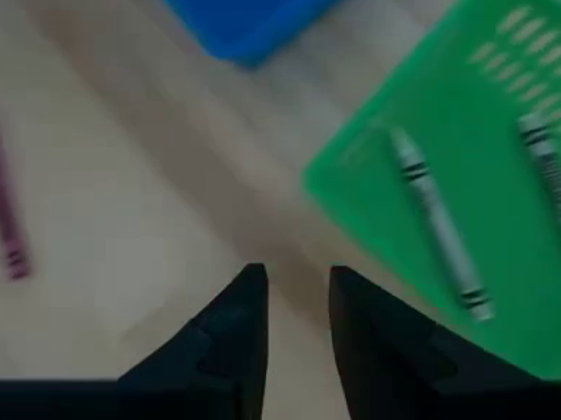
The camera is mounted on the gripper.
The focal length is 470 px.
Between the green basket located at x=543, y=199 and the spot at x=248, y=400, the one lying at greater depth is the green basket located at x=543, y=199.
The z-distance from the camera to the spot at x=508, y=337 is 21.1 cm.
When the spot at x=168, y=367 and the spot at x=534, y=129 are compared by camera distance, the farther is the spot at x=534, y=129.
